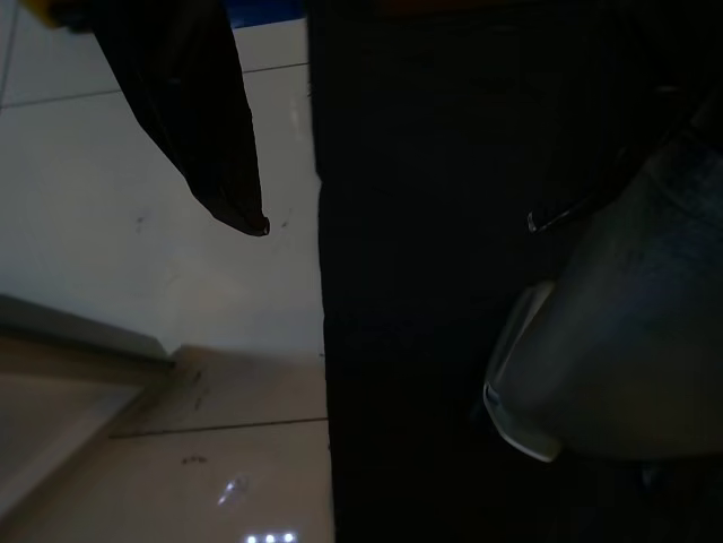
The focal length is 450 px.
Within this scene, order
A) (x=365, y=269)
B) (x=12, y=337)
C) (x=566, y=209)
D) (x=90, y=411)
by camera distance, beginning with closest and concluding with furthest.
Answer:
1. (x=566, y=209)
2. (x=12, y=337)
3. (x=90, y=411)
4. (x=365, y=269)

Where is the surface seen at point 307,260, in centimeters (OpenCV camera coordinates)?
(-7.5, -2.6, 62.0)

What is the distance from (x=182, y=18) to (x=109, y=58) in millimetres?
12

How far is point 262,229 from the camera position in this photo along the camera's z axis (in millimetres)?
113

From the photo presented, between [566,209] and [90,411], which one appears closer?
[566,209]

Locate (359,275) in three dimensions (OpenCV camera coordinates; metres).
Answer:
(-0.003, -0.005, 0.599)

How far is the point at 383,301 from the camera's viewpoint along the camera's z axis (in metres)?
0.59

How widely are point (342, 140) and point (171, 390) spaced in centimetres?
41.9

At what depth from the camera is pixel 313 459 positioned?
0.54m

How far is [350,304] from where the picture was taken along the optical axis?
58.8cm

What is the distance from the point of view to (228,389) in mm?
573

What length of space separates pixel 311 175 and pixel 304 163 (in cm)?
2.4

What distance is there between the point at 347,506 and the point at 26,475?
13.20 inches

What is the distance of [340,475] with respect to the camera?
525 millimetres

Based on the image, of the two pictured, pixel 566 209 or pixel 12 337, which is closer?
pixel 566 209

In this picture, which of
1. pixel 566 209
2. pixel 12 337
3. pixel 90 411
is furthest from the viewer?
pixel 90 411

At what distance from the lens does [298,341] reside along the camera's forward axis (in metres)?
0.58

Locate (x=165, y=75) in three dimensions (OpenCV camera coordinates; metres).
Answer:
(-0.029, -0.030, 0.065)

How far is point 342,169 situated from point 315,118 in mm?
95

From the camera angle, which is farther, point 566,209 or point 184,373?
point 184,373

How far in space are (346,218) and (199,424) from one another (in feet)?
1.08

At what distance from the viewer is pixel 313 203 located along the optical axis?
64.4 cm

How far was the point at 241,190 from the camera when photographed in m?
0.10
